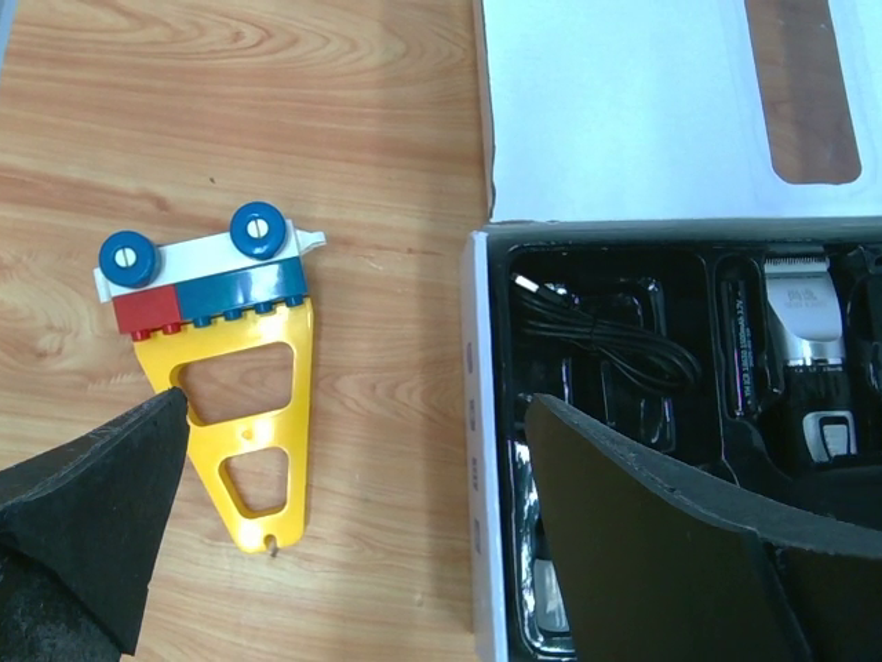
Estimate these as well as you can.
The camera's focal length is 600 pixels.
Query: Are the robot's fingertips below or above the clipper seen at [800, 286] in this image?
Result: below
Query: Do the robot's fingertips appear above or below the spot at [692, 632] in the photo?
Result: above
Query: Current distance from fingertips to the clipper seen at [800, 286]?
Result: 0.277 m
